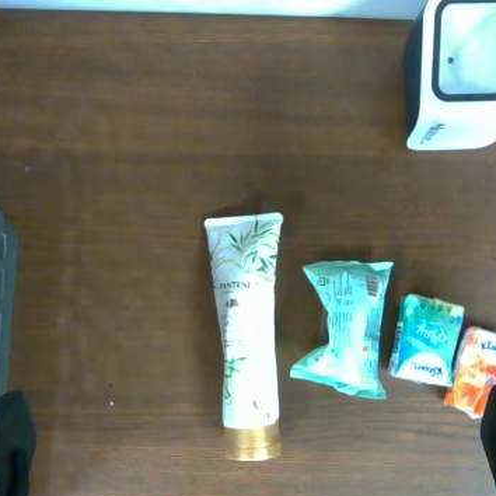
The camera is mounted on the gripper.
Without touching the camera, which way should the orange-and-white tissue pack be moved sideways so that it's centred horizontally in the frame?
Left.
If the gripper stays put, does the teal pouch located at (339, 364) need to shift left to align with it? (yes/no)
Yes.
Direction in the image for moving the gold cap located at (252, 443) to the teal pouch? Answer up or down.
Up.
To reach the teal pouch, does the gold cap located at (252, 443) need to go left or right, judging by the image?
Right.
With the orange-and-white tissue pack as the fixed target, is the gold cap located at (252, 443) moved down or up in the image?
Up.
